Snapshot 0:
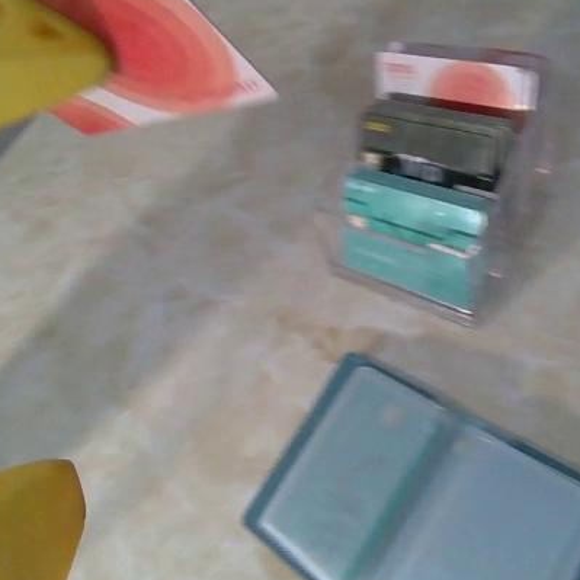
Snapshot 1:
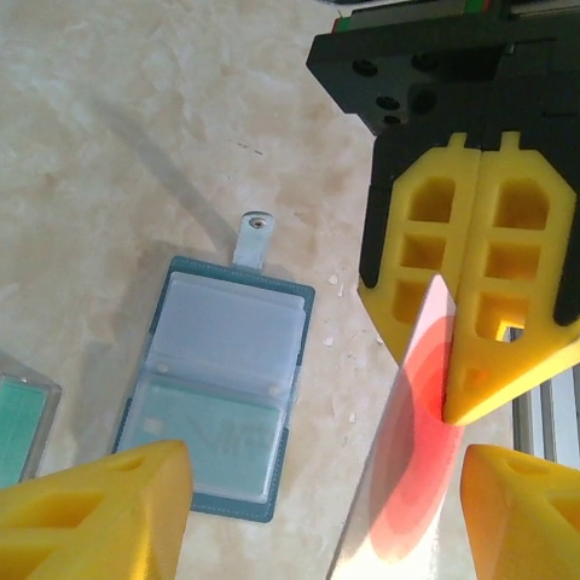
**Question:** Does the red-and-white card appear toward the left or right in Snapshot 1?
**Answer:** Right.

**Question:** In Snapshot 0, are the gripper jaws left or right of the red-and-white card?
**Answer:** Right.

